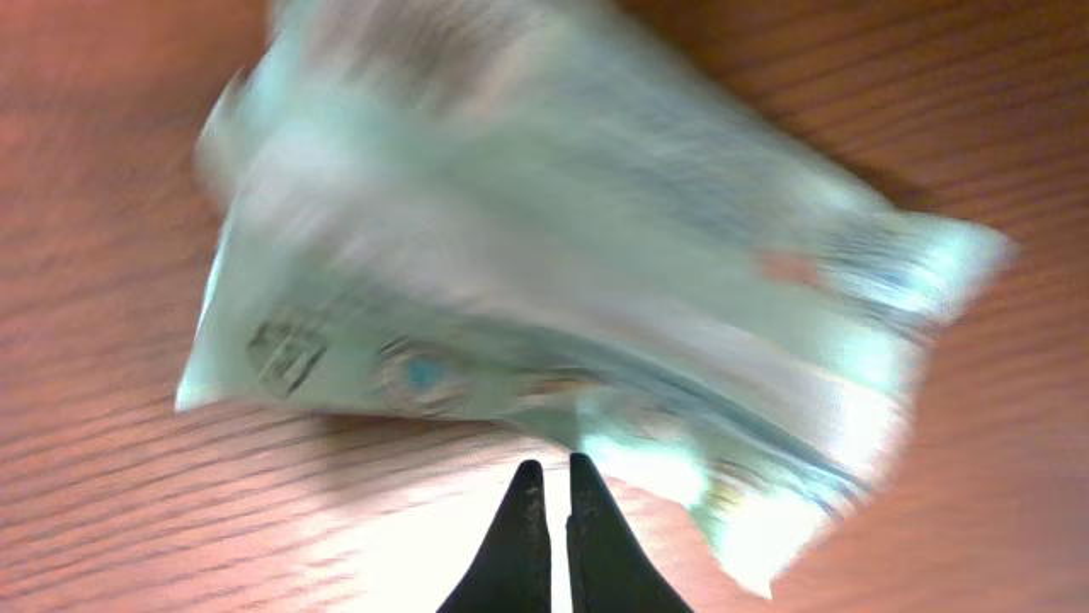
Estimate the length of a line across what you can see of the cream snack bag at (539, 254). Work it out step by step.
Physical size: about 15.6 cm
Edge pixels: (200, 146), (920, 375)
Apparent size = sqrt((920 - 200)^2 + (375 - 146)^2) = 756 px
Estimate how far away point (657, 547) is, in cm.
12.4
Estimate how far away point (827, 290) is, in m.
0.11
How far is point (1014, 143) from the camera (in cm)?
11.8
